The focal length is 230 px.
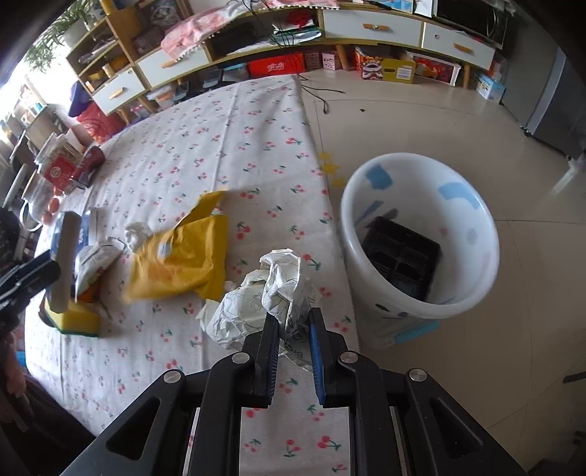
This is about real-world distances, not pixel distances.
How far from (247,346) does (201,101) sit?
1.379ft

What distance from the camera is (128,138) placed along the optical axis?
1.076 feet

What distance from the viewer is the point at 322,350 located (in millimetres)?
79

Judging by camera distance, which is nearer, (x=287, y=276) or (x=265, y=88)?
(x=287, y=276)

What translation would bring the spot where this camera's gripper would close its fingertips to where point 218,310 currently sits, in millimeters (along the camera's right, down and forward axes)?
(-48, -5, 0)

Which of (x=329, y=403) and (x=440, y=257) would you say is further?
(x=440, y=257)

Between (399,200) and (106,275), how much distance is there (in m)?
0.414

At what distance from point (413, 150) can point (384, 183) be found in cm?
51.4

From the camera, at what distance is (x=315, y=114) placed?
0.719 metres

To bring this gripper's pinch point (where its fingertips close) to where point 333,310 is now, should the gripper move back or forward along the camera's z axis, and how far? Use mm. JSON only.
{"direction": "forward", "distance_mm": 41}

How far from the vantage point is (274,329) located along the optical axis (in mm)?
99

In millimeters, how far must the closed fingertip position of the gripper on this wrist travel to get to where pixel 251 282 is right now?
34

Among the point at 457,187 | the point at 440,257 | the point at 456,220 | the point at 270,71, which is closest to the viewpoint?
the point at 457,187

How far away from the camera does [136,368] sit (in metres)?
0.167

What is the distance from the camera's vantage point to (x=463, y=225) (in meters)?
0.233

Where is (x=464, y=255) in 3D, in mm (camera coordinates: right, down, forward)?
(222, -4, 235)

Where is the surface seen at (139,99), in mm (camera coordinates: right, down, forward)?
(-896, -917, 823)

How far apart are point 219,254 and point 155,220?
0.125 meters

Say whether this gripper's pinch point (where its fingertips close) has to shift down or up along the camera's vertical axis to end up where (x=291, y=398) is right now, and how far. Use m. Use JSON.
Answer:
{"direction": "down", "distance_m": 0.071}

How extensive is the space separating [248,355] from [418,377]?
0.206 ft

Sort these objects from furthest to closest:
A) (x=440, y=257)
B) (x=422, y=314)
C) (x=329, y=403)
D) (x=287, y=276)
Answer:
(x=440, y=257)
(x=422, y=314)
(x=287, y=276)
(x=329, y=403)

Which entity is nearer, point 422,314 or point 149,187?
point 422,314

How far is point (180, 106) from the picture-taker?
32.5 cm

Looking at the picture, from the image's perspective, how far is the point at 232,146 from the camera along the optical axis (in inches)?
9.76

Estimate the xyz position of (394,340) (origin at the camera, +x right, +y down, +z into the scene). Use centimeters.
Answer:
(16.3, 13.5, 32.6)

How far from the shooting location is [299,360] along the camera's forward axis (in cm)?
11.1

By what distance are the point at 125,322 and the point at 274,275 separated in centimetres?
19.6
